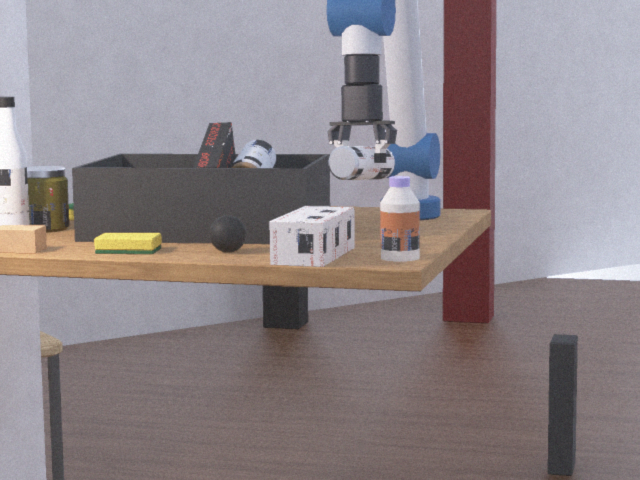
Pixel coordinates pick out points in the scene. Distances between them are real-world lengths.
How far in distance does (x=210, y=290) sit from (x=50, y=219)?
3.284 m

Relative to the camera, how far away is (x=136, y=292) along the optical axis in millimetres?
5375

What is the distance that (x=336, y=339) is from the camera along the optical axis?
17.329ft

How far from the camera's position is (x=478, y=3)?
5354mm

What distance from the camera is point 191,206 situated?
7.037 ft

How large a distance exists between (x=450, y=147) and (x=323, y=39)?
0.739m

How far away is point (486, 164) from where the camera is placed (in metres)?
5.440

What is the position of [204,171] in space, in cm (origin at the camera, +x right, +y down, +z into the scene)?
(-18.2, -10.8, 213.3)

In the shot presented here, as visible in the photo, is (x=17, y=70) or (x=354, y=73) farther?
(x=17, y=70)

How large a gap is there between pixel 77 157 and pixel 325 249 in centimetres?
338.9

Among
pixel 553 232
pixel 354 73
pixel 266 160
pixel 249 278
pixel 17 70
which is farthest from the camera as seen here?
pixel 553 232

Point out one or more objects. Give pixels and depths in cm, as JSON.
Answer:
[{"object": "bottle", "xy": [399, 222], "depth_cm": 195.2}, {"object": "can", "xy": [359, 163], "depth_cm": 208.5}]

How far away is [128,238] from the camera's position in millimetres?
2050

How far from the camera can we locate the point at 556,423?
142.23 inches

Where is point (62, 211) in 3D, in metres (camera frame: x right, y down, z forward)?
(-0.437, -0.048, 2.297)

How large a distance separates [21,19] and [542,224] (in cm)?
418.0

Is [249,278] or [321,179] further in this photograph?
[321,179]

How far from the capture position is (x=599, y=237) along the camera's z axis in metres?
6.740
